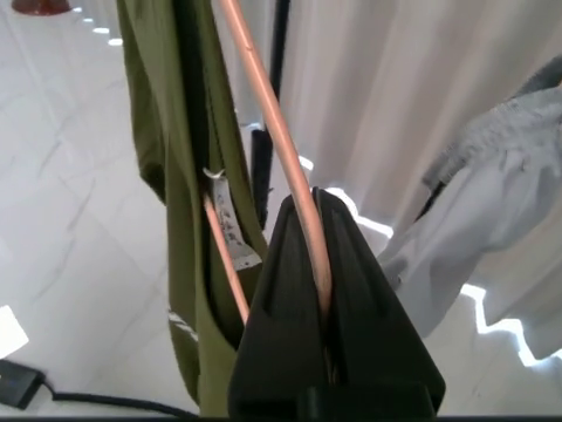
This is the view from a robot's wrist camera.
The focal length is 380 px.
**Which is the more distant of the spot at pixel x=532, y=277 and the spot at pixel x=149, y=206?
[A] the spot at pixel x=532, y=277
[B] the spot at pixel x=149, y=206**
[B]

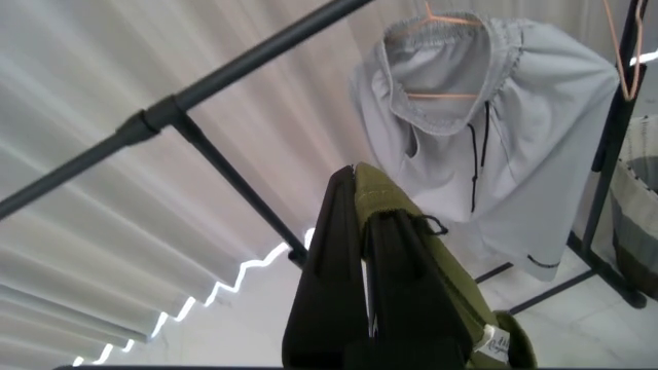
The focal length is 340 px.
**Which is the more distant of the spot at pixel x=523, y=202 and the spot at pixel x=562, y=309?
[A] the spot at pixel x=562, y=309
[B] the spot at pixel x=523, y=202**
[A]

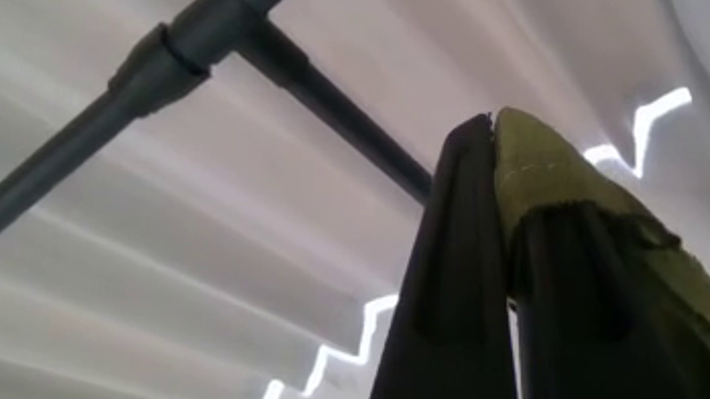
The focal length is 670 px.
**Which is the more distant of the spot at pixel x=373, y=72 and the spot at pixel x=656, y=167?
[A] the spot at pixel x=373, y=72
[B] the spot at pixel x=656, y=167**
[B]

